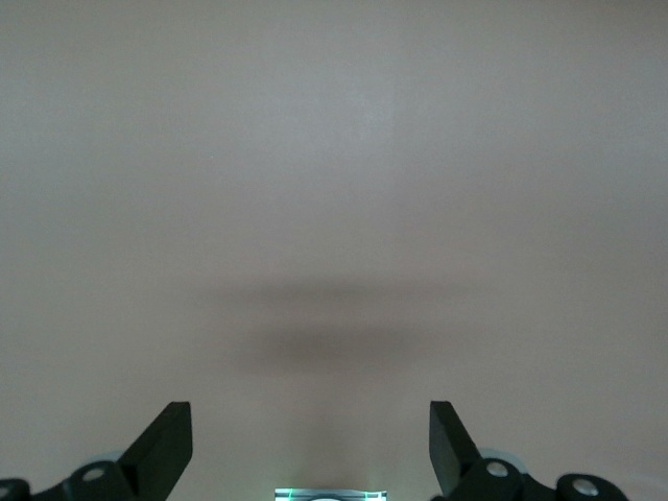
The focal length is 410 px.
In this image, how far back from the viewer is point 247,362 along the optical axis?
2.172 ft

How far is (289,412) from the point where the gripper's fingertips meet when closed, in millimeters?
555

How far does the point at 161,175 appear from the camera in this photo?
2.010 feet

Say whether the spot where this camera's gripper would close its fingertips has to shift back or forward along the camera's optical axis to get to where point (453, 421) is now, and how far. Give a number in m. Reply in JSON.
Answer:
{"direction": "back", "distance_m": 0.034}

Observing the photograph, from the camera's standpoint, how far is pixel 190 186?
2.018ft

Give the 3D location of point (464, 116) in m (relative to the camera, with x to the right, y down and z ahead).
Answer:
(0.188, -0.204, 0.593)

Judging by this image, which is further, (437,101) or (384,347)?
(384,347)

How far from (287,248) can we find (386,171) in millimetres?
192

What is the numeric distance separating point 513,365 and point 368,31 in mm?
562

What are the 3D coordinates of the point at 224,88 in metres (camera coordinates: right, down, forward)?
(-0.165, -0.245, 0.590)

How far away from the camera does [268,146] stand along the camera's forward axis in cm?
60.4

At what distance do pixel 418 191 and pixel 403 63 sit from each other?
0.186 metres

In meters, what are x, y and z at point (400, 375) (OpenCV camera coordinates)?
(0.103, 0.197, 0.663)

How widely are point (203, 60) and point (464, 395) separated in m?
0.662

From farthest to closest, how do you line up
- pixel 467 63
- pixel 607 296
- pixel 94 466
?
pixel 607 296, pixel 467 63, pixel 94 466

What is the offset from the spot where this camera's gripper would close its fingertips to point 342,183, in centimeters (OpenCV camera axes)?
(1.9, -17.1, 44.7)

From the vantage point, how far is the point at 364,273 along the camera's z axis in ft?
2.082

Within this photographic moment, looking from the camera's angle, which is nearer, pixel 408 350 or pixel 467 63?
pixel 467 63

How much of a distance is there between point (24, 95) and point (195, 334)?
438 millimetres

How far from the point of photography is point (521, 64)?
0.580m

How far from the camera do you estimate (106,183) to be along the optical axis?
61.6 centimetres

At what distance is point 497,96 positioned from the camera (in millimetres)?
588

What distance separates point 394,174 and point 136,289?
0.444 m

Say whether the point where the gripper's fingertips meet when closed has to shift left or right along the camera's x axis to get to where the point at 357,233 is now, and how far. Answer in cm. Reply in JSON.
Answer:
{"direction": "right", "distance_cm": 4.1}

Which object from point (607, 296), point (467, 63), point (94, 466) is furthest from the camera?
point (607, 296)

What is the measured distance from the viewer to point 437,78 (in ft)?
1.917

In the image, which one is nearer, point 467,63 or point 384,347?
point 467,63
